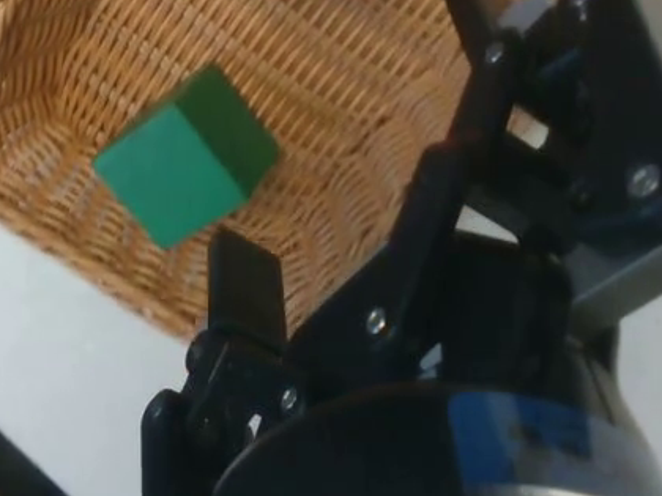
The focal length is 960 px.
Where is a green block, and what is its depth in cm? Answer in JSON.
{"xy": [193, 158], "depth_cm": 37.6}
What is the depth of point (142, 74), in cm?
42.5
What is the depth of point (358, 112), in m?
0.403
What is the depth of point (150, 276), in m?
0.440
